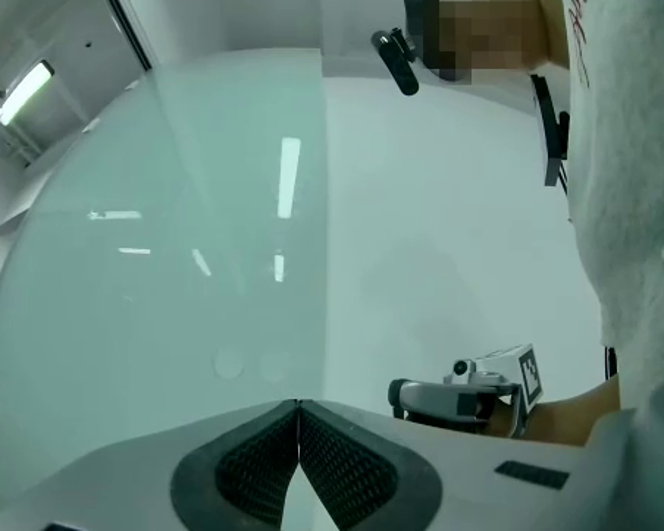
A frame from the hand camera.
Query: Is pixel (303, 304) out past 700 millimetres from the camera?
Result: no
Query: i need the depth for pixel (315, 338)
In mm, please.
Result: That's 433 millimetres.
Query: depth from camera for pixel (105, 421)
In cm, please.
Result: It's about 26.5 centimetres away.
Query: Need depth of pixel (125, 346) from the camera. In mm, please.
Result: Estimated at 333 millimetres.
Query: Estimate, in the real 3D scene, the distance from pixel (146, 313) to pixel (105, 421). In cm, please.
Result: The distance is about 29.2 centimetres.
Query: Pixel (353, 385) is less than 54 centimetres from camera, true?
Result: yes
